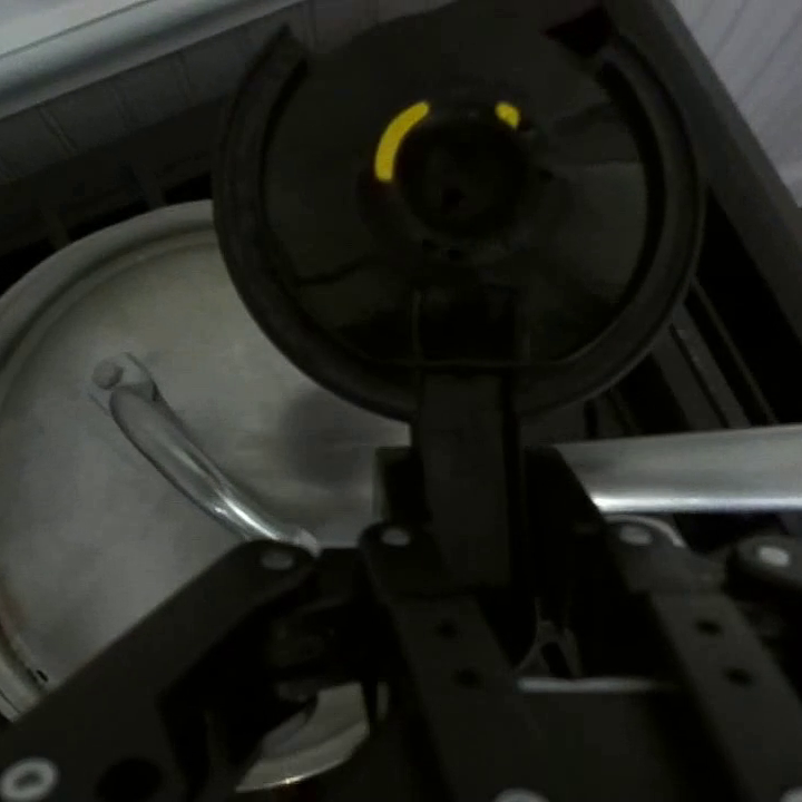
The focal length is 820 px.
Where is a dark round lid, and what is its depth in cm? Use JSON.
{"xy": [457, 191], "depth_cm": 16.6}
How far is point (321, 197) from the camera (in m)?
0.17
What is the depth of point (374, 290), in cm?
16.9
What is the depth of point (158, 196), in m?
0.41
